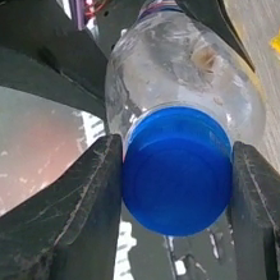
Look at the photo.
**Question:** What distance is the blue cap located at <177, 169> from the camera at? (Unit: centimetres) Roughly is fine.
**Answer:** Maybe 14 cm.

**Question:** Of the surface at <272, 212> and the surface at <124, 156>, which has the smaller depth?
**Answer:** The surface at <272, 212> sits closer.

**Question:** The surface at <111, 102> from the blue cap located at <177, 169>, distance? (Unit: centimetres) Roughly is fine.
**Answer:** My estimate is 6 cm.

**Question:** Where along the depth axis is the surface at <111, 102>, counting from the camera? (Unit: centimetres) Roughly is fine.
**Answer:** It's about 20 cm away.

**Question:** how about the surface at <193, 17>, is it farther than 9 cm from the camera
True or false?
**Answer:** true

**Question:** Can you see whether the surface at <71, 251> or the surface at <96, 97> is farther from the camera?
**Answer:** It would be the surface at <96, 97>.

